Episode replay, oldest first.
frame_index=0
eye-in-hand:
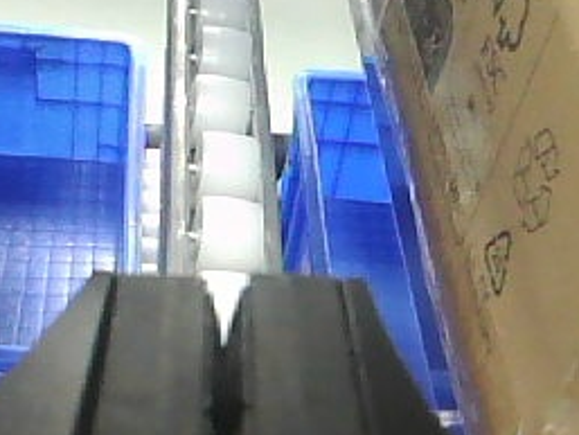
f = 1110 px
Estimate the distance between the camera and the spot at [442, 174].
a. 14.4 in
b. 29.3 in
a. 14.4 in
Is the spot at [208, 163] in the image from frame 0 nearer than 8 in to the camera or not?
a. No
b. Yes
a. No
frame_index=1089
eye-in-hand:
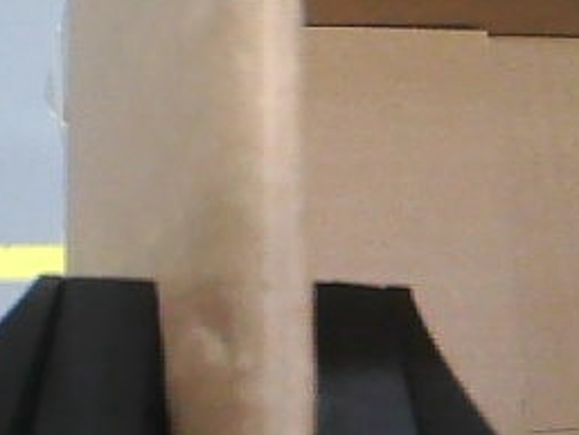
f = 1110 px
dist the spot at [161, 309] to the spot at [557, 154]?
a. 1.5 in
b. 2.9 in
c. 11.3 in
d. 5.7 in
c. 11.3 in
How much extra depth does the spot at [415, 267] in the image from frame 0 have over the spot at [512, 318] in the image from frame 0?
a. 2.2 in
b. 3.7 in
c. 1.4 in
b. 3.7 in
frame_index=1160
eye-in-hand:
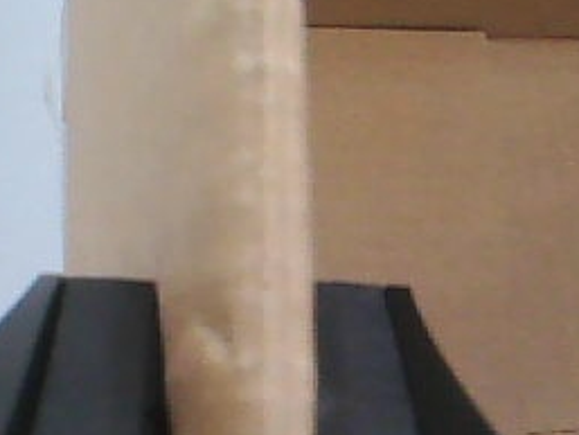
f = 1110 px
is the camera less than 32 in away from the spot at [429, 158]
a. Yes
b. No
a. Yes
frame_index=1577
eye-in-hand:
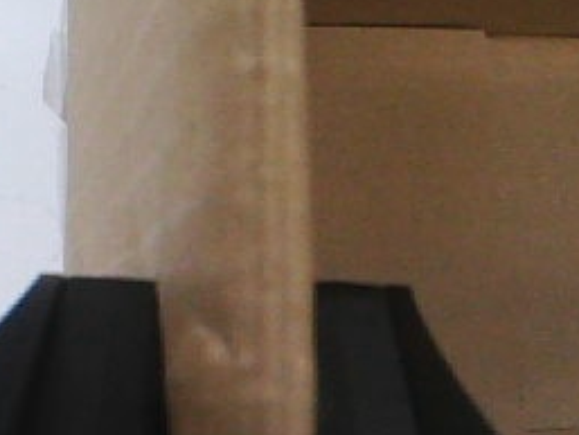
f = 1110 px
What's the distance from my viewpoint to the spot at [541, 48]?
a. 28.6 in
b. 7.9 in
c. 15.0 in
c. 15.0 in
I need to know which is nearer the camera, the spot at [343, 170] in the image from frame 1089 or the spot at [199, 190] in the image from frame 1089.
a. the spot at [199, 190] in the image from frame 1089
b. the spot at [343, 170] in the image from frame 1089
a. the spot at [199, 190] in the image from frame 1089
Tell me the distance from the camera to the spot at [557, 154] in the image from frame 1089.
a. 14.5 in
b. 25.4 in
a. 14.5 in
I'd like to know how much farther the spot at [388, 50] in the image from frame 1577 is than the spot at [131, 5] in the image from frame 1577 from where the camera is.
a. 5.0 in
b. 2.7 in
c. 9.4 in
c. 9.4 in
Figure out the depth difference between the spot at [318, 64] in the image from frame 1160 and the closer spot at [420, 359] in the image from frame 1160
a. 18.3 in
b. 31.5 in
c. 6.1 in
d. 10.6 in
d. 10.6 in
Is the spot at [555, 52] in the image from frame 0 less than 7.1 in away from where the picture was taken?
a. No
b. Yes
a. No
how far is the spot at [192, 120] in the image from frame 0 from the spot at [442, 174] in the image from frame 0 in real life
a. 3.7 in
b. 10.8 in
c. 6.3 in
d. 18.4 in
a. 3.7 in
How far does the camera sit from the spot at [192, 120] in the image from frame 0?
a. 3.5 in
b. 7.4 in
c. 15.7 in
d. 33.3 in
c. 15.7 in
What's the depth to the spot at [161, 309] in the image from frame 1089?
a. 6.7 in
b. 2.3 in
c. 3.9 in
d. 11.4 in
c. 3.9 in
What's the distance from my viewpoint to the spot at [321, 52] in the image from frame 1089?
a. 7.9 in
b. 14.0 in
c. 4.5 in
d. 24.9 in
b. 14.0 in
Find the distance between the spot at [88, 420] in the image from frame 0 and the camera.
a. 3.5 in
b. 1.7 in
a. 3.5 in
